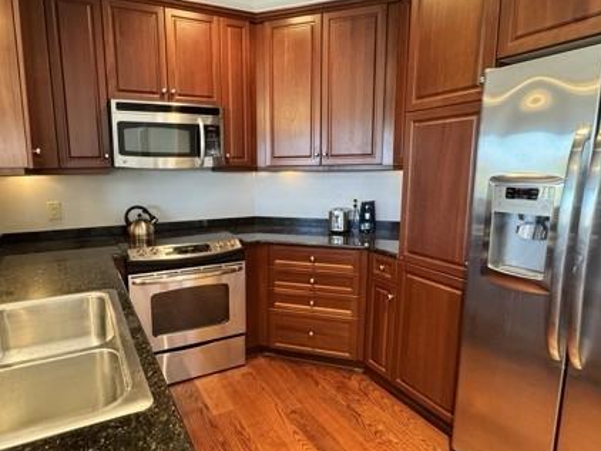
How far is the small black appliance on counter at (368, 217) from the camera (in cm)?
277.9
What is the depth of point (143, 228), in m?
2.514
